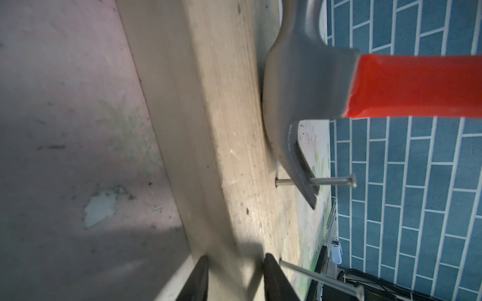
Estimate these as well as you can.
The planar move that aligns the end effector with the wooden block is 1.2 centimeters to the left and 9.5 centimeters up.
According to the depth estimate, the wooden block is 5.5 centimeters from the camera.
